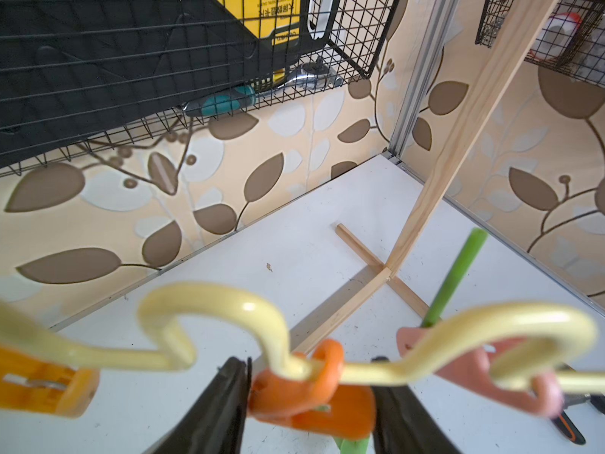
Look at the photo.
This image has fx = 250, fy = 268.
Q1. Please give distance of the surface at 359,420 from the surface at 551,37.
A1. Close to 19.7 inches.

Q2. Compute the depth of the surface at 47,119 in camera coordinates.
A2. Maybe 5.8 inches.

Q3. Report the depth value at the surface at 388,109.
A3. I'd estimate 24.9 inches.

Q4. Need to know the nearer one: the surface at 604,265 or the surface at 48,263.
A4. That would be the surface at 48,263.

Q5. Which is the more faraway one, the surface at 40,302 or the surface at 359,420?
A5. The surface at 40,302 is more distant.

